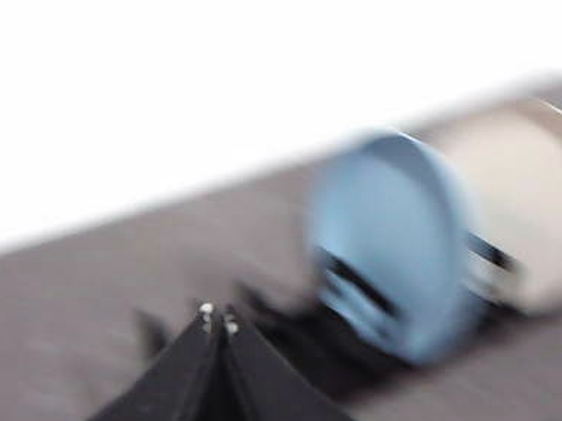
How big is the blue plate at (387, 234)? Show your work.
True size ≈ 20.8 cm
Edges: (373, 137), (411, 362)
Apparent size = sqrt((411 - 373)^2 + (362 - 137)^2) = 228 px
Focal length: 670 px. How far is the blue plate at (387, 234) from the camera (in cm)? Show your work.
Depth = focal length * true size / apparent size = 670 * 20.8 / 228 = 61.1 cm
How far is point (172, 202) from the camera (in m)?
0.92
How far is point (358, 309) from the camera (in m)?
0.65
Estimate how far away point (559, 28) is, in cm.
111.8
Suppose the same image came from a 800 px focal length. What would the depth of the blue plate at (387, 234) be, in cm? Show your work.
Depth = focal length * true size / apparent size = 800 * 20.8 / 228 = 73.0 cm
